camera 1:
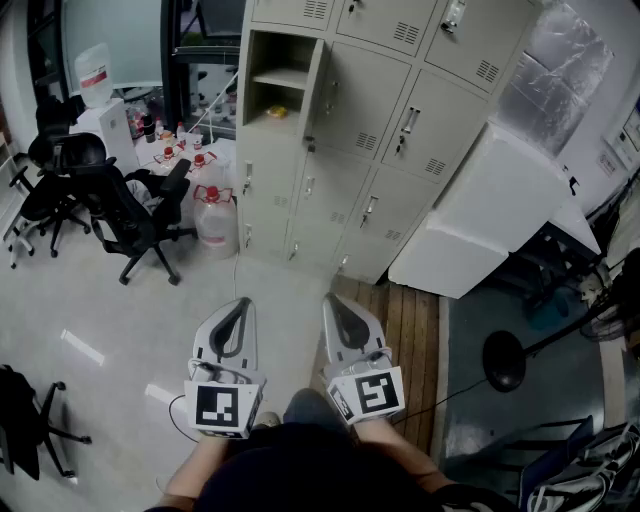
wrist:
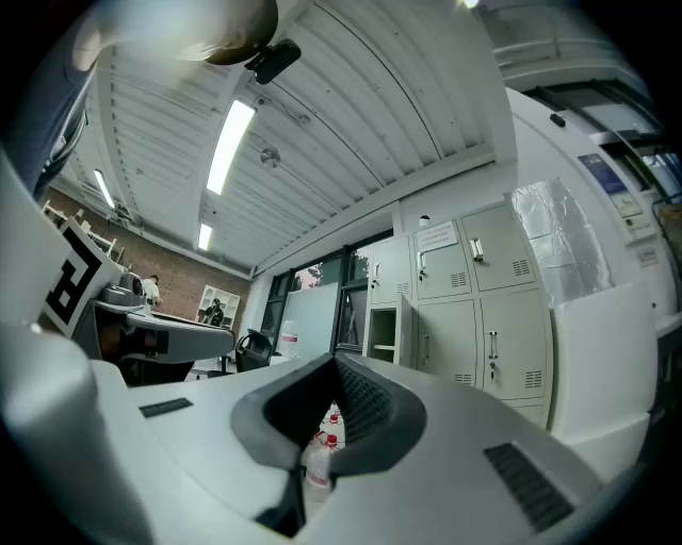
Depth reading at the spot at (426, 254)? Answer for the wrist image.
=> About 822 millimeters.
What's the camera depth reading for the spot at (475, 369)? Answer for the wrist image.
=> About 471 millimeters.
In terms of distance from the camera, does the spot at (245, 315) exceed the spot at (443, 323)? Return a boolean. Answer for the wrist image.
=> True
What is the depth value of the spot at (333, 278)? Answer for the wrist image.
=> About 2581 millimeters.
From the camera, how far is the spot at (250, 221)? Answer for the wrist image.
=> About 2650 millimeters.
